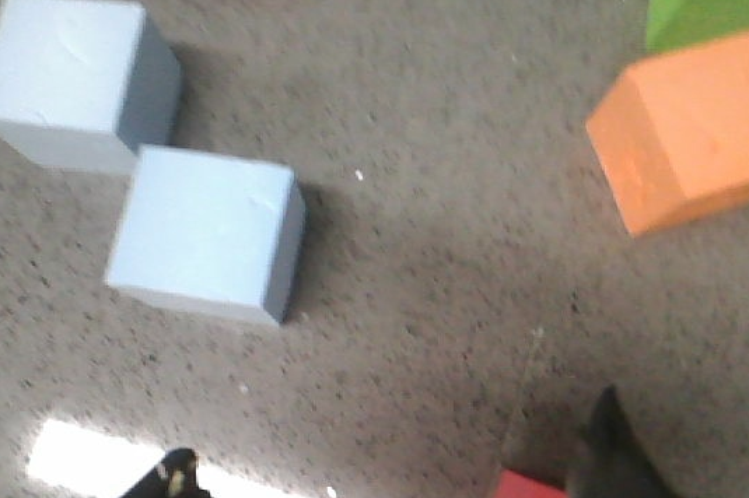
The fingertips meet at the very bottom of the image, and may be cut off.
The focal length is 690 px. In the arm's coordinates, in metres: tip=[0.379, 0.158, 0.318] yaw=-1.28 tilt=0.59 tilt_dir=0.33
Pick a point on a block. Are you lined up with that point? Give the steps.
Block: at (80, 76)
Going straight down, the gripper lands at: (400, 476)
Offset right in the picture ≈ -0.123 m
Offset up in the picture ≈ 0.160 m
Picture right, in the arm's axes = (cos(yaw), sin(yaw)) = (cos(-1.28), sin(-1.28)) = (0.287, -0.958)
Picture up, in the arm's axes = (-sin(yaw), cos(yaw)) = (0.958, 0.287)
Move = offset right × picture right + offset up × picture up = -0.123 × (0.287, -0.958) + 0.160 × (0.958, 0.287) = (0.118, 0.164) m
New position = tip + move = (0.379, 0.158) + (0.118, 0.164) = (0.497, 0.322) m
Length of the move = √(0.118² + 0.164²) = 0.202 m
Lined up (within 0.02 m)? 0.202 ≥ 0.02, so no
